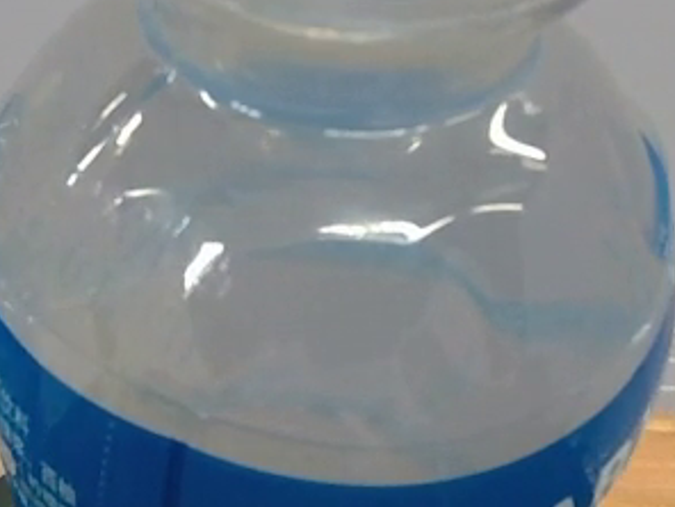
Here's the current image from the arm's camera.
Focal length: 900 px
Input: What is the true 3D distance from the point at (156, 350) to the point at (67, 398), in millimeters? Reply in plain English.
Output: As the crow flies, the point at (156, 350) to the point at (67, 398) is 7 millimeters.
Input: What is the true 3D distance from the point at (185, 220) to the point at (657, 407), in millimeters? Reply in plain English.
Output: As the crow flies, the point at (185, 220) to the point at (657, 407) is 235 millimeters.
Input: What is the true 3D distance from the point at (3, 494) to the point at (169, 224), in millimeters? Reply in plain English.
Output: As the crow flies, the point at (3, 494) to the point at (169, 224) is 58 millimeters.
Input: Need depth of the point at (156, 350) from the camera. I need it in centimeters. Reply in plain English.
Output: The range from the camera to the point at (156, 350) is 6.2 centimeters.
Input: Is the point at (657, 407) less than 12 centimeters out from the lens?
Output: No.
